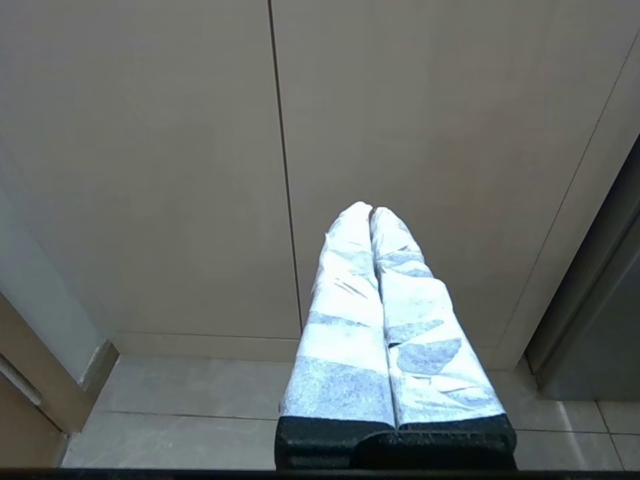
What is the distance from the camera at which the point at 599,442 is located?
3.170 feet

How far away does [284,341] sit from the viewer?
1.22m

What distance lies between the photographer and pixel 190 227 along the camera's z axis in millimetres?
962

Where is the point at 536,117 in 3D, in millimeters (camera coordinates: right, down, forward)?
(357, -201, 703)

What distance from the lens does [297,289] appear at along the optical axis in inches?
41.91

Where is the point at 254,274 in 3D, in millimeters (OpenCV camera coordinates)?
(-157, 83, 1048)

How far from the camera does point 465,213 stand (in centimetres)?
83.9

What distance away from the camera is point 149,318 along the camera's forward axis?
120.8cm

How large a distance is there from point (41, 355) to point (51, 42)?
75.5 centimetres

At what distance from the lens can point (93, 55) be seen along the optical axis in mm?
727

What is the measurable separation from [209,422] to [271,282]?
1.418 feet

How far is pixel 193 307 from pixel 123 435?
0.39m

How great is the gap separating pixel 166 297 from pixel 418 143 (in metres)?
0.76

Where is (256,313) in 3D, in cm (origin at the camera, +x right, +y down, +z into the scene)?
(-16.7, 19.3, 114.8)

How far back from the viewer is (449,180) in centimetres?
79.8

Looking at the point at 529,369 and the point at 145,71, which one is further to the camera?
the point at 529,369

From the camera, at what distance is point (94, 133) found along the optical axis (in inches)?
32.45

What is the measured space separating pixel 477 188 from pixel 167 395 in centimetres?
98.7

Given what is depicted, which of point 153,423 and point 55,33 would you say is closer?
point 55,33

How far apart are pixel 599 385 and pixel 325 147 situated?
2.752ft
